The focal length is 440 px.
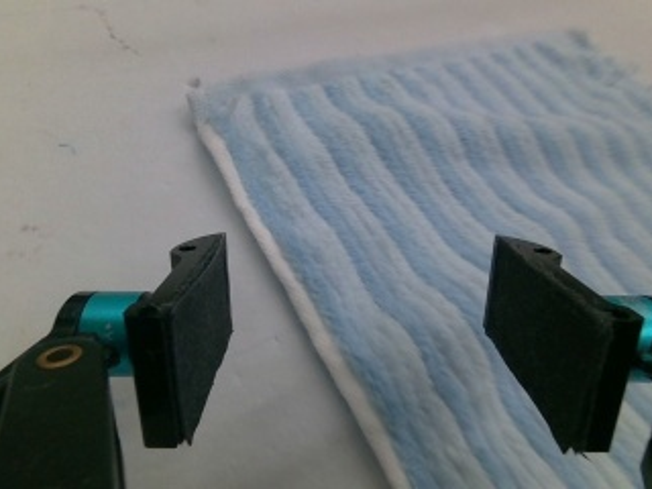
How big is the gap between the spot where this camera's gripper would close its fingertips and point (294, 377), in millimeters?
35

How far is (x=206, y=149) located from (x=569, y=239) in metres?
0.148

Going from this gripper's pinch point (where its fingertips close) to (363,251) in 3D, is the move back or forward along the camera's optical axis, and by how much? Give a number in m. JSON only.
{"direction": "forward", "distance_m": 0.040}

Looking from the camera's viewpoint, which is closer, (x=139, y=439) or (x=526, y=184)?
(x=139, y=439)

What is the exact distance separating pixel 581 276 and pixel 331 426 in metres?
0.115

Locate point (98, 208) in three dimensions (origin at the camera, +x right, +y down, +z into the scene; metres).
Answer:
(-0.073, -0.012, 0.141)

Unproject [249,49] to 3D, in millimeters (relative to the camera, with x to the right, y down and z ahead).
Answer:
(-36, -92, 207)

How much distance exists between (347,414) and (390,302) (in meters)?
0.039

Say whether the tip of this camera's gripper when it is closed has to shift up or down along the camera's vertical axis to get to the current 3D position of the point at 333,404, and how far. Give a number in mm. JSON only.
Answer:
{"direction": "down", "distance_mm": 37}

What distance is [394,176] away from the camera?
0.180 meters

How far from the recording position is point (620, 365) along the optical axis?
0.070 metres

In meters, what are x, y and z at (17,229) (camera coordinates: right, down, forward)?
(-0.093, -0.005, 0.130)

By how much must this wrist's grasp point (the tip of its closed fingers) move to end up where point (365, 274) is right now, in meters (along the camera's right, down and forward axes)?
(0.006, 0.002, 0.035)

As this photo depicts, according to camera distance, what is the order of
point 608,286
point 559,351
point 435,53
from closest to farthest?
point 559,351 < point 608,286 < point 435,53

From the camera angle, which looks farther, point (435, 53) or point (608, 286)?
point (435, 53)

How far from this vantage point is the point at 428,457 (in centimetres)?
11.9

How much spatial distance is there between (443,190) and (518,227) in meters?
0.033

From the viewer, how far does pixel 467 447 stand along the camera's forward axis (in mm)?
123

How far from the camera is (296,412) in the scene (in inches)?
4.66

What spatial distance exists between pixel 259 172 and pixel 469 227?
0.083m

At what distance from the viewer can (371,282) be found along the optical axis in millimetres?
147

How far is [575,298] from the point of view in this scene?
7.6cm

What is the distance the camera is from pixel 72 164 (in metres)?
0.148

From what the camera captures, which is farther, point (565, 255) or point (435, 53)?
point (435, 53)

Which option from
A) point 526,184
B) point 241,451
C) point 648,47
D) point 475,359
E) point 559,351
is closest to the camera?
point 559,351

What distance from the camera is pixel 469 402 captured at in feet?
0.428

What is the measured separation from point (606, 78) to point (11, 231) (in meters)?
0.313
